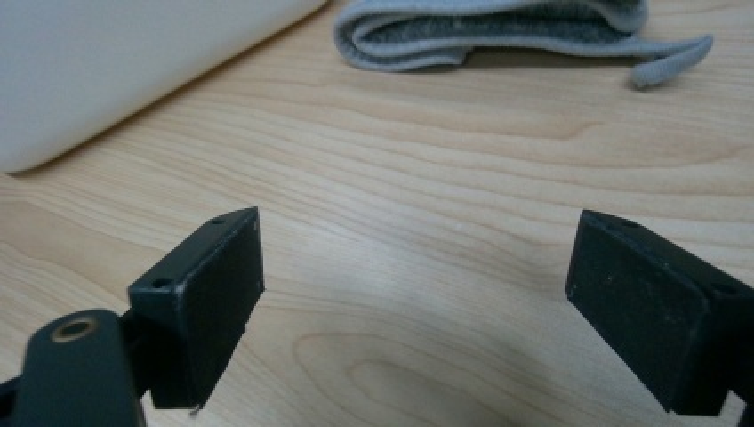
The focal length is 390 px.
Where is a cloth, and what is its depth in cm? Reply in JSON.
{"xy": [497, 31], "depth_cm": 17.6}
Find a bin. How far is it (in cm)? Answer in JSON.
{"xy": [114, 61], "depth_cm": 19.8}
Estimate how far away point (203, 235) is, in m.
0.082
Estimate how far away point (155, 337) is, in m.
0.065
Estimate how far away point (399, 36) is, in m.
0.194
